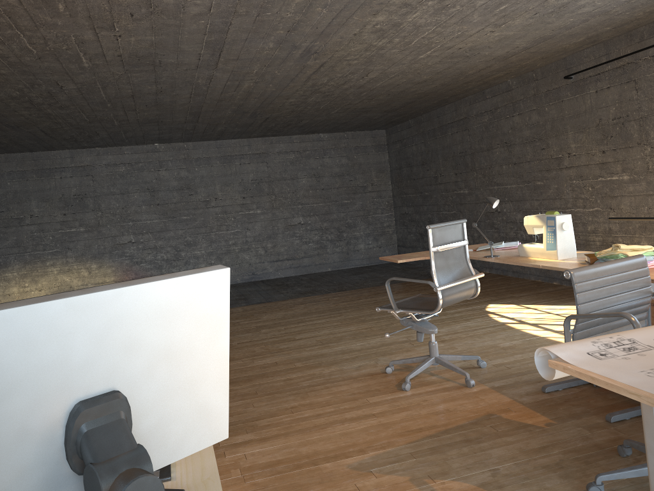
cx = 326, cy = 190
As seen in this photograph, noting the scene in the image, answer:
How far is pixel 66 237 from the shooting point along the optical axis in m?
9.39

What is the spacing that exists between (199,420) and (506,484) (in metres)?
1.83

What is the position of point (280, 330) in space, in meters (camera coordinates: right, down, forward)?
(-0.46, 1.38, 5.55)

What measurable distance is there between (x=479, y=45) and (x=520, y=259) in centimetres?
244

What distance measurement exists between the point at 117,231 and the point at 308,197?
3414 mm

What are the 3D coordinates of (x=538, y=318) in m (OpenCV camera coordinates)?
(1.88, 1.14, 5.00)

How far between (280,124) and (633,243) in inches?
212

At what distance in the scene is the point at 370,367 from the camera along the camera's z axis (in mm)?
4051

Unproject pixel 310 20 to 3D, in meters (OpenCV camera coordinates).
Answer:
(-0.12, -1.21, 4.01)

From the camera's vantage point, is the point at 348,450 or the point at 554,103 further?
the point at 554,103

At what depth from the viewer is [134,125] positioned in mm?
7709

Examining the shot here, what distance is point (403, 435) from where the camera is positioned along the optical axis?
112 inches

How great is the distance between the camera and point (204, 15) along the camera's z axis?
3699 millimetres

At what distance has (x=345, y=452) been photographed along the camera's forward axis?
8.95 ft

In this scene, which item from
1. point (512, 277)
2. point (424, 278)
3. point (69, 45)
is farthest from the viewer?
point (424, 278)

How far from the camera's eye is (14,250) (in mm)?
9171

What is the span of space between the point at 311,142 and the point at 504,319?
6.21 metres

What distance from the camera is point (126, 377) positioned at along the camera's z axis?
0.85 meters

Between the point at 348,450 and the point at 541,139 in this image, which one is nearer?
the point at 348,450

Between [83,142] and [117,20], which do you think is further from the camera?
[83,142]

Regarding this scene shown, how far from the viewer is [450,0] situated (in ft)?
12.8

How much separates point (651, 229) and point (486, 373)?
2.63 metres

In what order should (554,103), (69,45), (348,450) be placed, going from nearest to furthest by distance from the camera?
1. (348,450)
2. (69,45)
3. (554,103)
